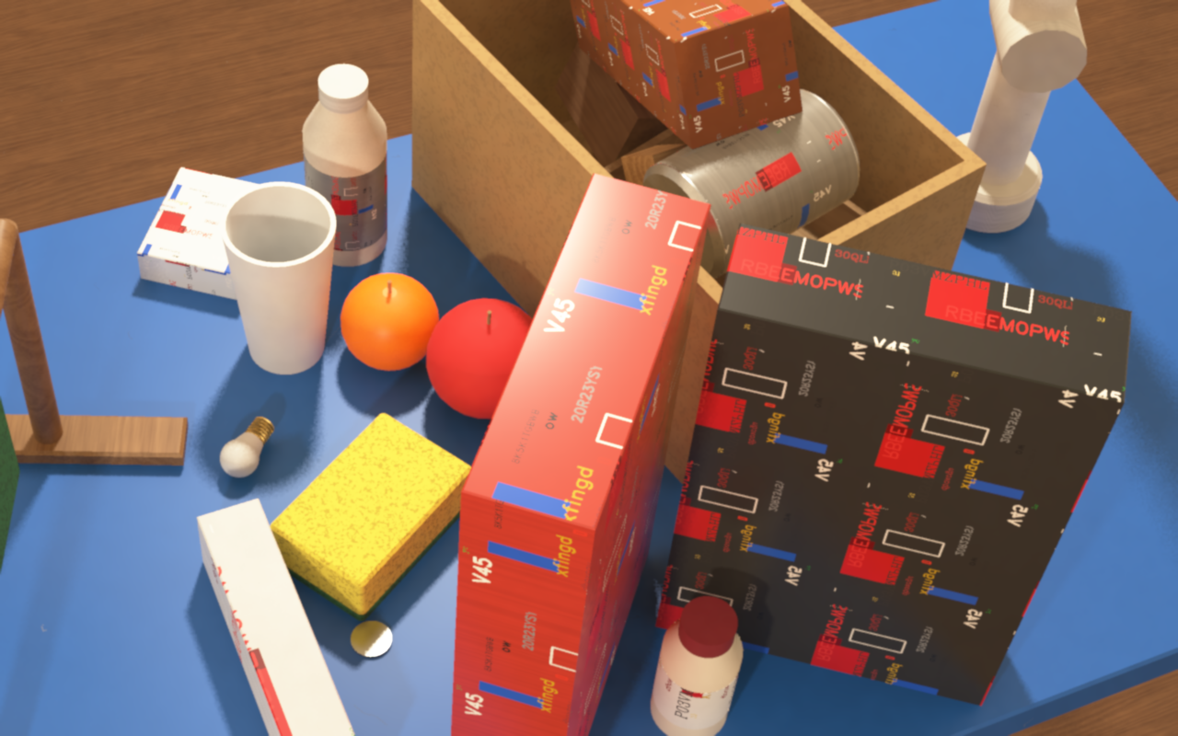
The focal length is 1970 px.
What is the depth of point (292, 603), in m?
1.072
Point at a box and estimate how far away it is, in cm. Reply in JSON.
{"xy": [574, 467], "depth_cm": 82.8}
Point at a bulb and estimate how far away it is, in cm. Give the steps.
Position in the image: (246, 449)
Opposite edges: (225, 471), (272, 425)
Size in pixels = sqrt((272 - 225)^2 + (471 - 425)^2) = 66 px
Actual size ≈ 4.1 cm
Depth = focal length * actual size / size in pixels = 1970 * 4.1 / 66 = 122.4 cm
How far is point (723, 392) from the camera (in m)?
0.957
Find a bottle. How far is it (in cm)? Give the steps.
Position in the image: (349, 163)
Opposite edges: (304, 165), (386, 165)
Size in pixels = 386 - 304 = 82 px
Actual size ≈ 5.1 cm
Depth = focal length * actual size / size in pixels = 1970 * 5.1 / 82 = 122.5 cm
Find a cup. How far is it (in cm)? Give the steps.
Position in the image: (282, 289)
Opposite edges: (232, 278), (330, 278)
Size in pixels = 330 - 232 = 98 px
Actual size ≈ 5.7 cm
Depth = focal length * actual size / size in pixels = 1970 * 5.7 / 98 = 114.6 cm
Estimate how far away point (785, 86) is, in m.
1.121
